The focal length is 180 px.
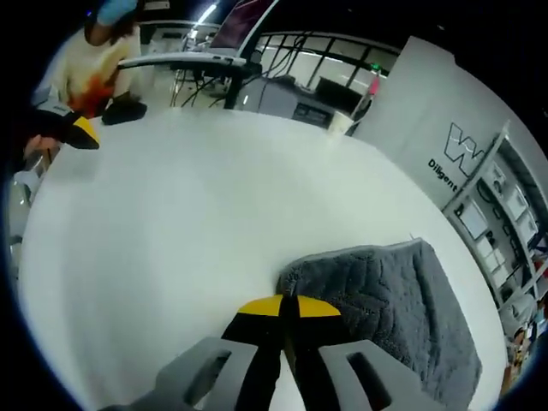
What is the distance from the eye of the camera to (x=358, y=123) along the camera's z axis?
2.202 m

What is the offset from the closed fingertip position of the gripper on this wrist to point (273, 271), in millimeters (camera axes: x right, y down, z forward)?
(-20, -9, 12)

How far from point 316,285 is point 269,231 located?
0.066 meters

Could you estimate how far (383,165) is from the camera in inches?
24.03

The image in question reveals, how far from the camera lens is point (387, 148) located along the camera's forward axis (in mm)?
2062

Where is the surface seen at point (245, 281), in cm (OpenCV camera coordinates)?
(-2.9, 5.0, 12.5)

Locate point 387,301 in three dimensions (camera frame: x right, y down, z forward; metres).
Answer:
(0.084, 0.072, 0.118)

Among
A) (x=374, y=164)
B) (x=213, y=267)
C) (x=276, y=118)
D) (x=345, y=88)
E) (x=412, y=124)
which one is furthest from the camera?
(x=345, y=88)

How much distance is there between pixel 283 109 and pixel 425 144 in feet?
6.110

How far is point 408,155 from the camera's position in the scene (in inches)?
74.93

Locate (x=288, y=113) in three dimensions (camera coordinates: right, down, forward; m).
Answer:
(0.053, -1.101, 1.781)

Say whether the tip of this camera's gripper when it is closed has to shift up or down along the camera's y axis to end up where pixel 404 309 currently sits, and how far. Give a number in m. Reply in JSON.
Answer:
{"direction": "down", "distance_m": 0.037}

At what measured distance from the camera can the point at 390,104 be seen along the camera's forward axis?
1.804m

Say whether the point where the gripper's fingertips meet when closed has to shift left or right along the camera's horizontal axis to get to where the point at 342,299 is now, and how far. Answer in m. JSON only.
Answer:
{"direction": "right", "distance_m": 0.035}

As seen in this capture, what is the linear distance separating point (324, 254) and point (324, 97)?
321.1cm

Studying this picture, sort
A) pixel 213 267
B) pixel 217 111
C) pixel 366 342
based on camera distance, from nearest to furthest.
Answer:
pixel 366 342 < pixel 213 267 < pixel 217 111

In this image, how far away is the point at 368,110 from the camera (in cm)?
203.2

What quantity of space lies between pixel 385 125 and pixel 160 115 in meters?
2.543

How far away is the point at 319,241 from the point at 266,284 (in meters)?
0.078

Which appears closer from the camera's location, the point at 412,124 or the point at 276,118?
the point at 276,118

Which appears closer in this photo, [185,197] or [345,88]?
[185,197]

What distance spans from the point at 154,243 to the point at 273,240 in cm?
10.3

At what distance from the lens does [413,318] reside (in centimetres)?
12.8

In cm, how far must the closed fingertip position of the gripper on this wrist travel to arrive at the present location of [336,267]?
3.7

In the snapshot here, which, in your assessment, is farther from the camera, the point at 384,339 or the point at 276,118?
the point at 276,118

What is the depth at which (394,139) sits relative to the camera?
1960mm

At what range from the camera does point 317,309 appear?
0.086 meters
